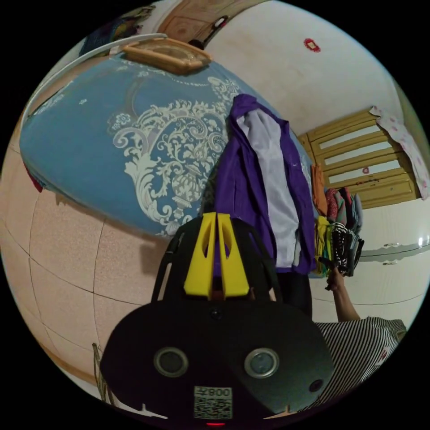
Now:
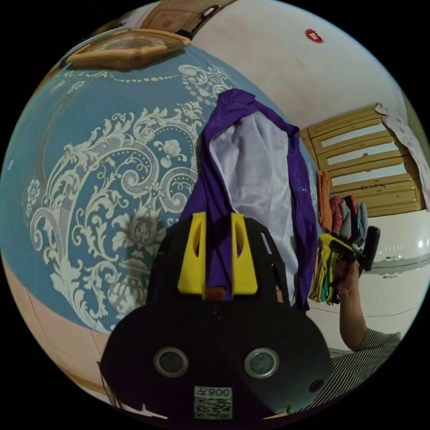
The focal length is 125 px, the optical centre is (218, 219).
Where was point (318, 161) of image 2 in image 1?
[316, 161]
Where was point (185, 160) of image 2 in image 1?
[219, 130]
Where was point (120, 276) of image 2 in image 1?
[183, 172]
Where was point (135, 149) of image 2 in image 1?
[195, 119]
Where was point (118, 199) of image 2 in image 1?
[188, 137]
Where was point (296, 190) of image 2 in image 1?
[290, 168]
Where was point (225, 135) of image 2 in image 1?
[239, 123]
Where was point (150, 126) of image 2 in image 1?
[201, 110]
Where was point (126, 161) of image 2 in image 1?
[191, 122]
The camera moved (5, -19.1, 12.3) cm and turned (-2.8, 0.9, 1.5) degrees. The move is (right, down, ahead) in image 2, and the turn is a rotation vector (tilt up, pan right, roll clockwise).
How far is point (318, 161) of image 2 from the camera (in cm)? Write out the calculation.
Match in image 1: (316, 161)
Lens distortion: too large to triangulate
Depth by eye ≈ 147.9 cm
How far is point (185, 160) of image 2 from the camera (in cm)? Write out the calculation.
Match in image 1: (219, 130)
Lens distortion: too large to triangulate
Depth by eye ≈ 20.0 cm
